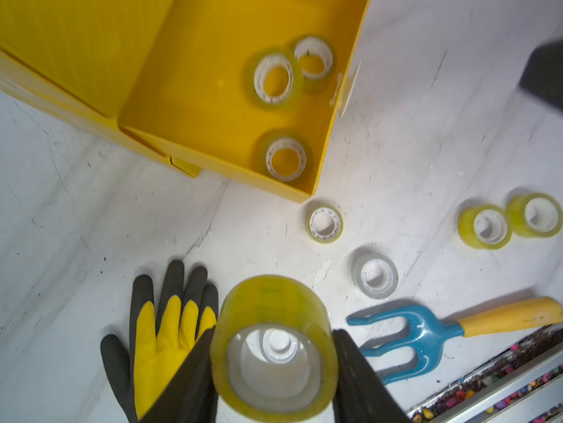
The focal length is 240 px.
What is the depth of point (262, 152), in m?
0.213
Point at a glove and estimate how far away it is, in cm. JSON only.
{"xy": [163, 338], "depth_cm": 25.8}
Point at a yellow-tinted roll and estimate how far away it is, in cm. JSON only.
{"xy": [484, 228], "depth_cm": 28.2}
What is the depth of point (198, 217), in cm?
29.8
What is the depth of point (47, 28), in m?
0.102
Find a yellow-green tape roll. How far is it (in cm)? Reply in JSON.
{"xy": [268, 316], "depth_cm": 7.0}
